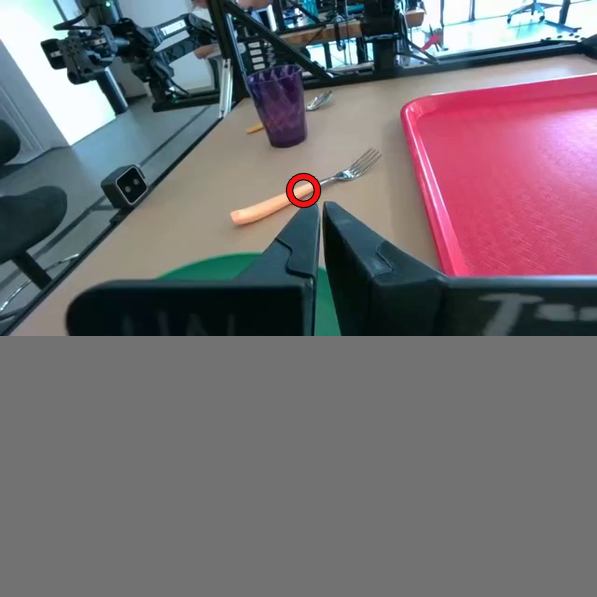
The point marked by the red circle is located 260 millimetres from the end effector's fingertips.
